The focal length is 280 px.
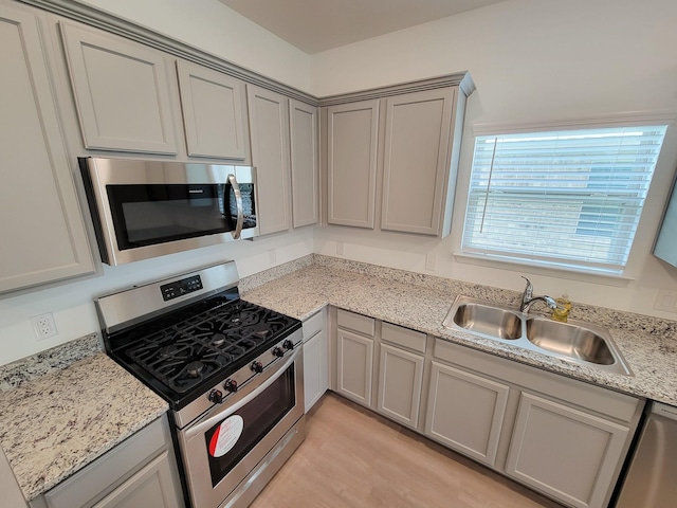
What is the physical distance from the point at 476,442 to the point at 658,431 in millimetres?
820

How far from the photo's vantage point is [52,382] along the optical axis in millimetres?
1187

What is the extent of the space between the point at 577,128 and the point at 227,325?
2.29m

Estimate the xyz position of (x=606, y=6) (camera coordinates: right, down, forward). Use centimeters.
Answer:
(137, -126, 142)

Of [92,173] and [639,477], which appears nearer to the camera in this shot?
[92,173]

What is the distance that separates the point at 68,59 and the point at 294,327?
147cm

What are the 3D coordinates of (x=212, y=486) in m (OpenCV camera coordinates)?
(-0.58, 1.06, 1.27)

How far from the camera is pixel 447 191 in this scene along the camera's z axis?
179cm

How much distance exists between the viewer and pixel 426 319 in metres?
1.74

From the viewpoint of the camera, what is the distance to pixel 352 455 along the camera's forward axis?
1852 millimetres

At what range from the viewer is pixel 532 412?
4.77 ft

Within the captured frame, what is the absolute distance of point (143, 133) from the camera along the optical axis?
118 centimetres

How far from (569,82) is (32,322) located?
2903mm

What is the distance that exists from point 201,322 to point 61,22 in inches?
54.4

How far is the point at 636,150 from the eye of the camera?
1489 millimetres

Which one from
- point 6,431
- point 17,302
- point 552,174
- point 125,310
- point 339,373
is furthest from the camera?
point 339,373

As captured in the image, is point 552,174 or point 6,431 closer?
point 6,431

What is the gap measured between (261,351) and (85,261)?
32.9 inches

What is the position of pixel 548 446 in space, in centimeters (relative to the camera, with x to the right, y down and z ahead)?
(110, 100, 146)

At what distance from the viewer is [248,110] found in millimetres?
1592

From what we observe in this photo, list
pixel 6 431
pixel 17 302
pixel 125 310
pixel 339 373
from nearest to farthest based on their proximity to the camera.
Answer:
pixel 6 431 < pixel 17 302 < pixel 125 310 < pixel 339 373

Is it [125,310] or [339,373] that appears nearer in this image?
[125,310]

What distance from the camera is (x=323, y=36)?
81.0 inches
